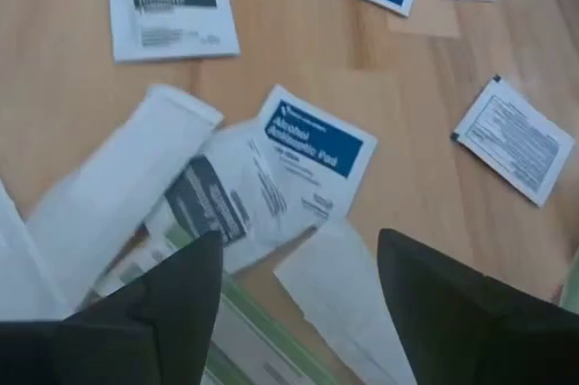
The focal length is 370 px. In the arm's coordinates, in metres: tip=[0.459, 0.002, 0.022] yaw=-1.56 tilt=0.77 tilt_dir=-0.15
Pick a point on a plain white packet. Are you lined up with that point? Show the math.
Plain white packet: pixel (334, 282)
Going straight down, the gripper lands at: (285, 261)
Offset right in the picture ≈ 0.018 m
Offset up in the picture ≈ -0.006 m
Picture right, in the arm's axes = (cos(yaw), sin(yaw)) = (cos(-1.56), sin(-1.56)) = (0.011, -1.000)
Picture up, in the arm's axes = (-sin(yaw), cos(yaw)) = (1.000, 0.011)
Move = offset right × picture right + offset up × picture up = 0.018 × (0.011, -1.000) + (-0.006) × (1.000, 0.011) = (-0.006, -0.018) m
Goal = tip + move = (0.459, 0.002) + (-0.006, -0.018) = (0.453, -0.016) m
Length of the move = √((-0.006)² + (-0.018)²) = 0.019 m
Lined up (within 0.02 m)? 0.019 < 0.02, so yes
